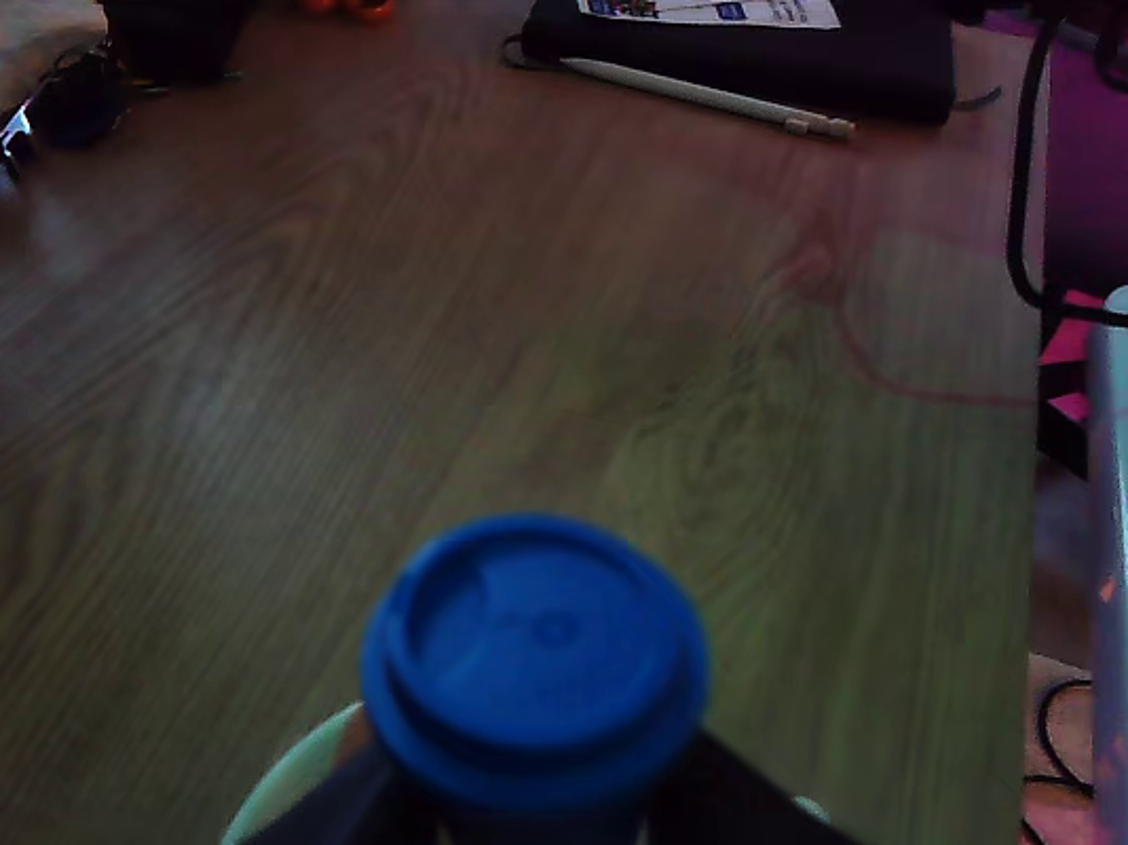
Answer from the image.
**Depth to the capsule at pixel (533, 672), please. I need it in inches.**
3.7 inches

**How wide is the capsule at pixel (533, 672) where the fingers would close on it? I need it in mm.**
33 millimeters

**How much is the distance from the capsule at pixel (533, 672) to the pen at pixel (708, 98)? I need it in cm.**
43.6 centimeters

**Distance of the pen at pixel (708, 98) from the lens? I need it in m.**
0.459 meters

